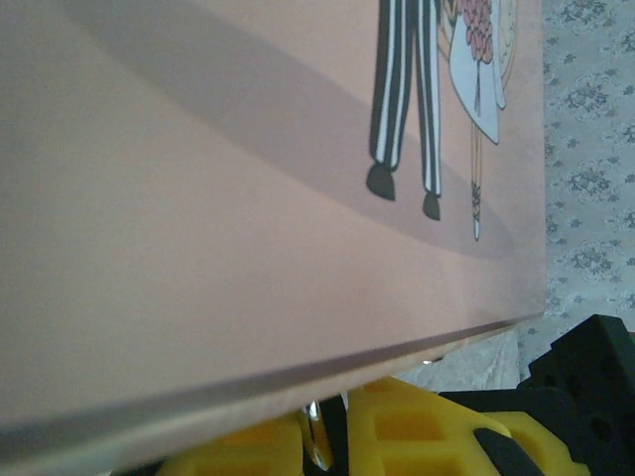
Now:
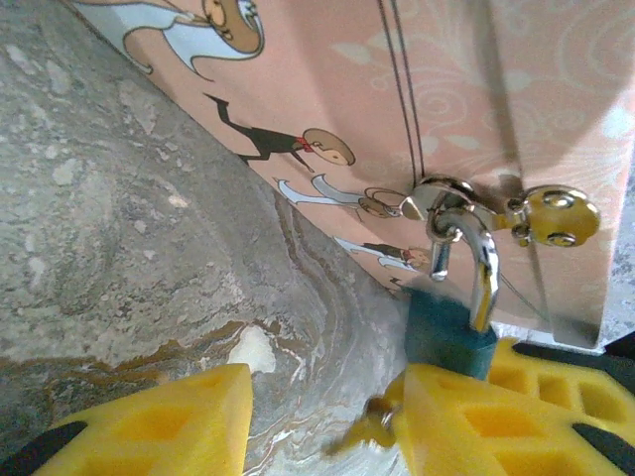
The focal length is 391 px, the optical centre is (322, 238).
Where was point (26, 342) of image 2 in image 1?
out of view
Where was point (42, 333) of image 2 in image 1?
out of view
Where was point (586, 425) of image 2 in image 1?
on the gripper
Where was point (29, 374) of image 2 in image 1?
out of view
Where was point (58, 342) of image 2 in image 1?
out of view
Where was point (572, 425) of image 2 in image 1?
on the gripper
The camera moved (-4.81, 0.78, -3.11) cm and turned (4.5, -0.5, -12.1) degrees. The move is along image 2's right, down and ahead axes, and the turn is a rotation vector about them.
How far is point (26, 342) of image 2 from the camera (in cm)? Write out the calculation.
In image 1: out of view, so can't triangulate
Depth ≈ 7.1 cm
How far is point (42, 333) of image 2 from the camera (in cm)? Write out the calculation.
In image 1: out of view, so can't triangulate
Depth ≈ 7.3 cm
